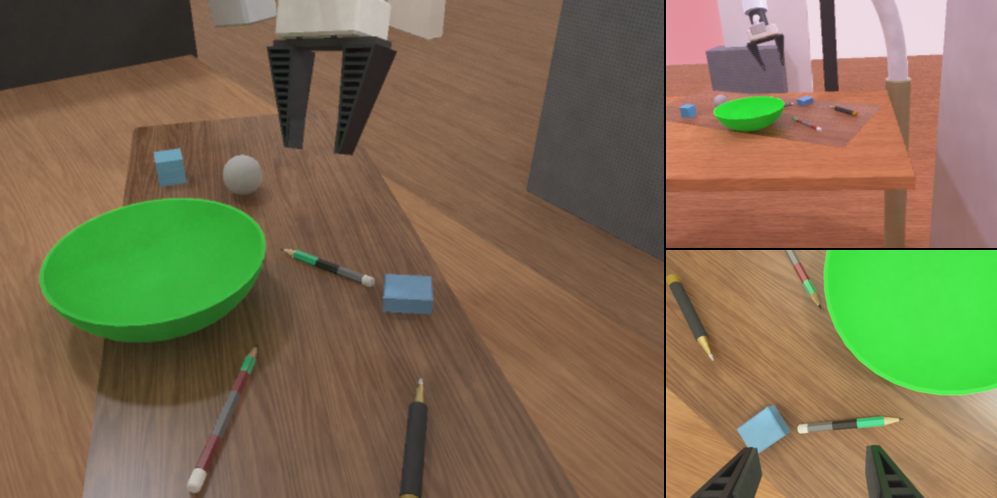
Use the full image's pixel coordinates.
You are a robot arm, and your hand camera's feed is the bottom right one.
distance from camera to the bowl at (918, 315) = 20.3 cm
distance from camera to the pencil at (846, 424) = 21.1 cm
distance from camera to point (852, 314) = 19.4 cm
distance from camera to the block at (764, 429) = 21.6 cm
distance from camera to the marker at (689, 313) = 24.0 cm
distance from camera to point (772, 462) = 23.3 cm
